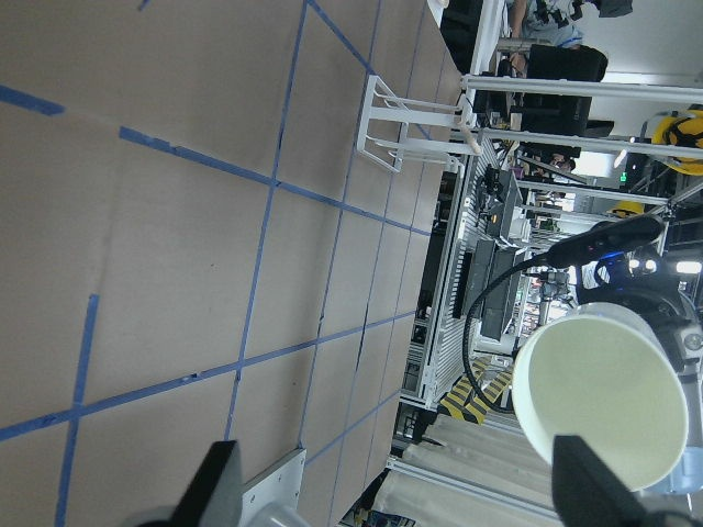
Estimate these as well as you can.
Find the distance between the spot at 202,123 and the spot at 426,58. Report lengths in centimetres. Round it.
80 cm
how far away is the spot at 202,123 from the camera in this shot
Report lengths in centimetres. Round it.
51 cm
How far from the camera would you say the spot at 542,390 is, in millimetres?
341 mm
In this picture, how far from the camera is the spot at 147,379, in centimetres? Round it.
50 cm
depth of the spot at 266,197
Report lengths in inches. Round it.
25 in
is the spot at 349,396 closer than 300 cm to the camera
yes
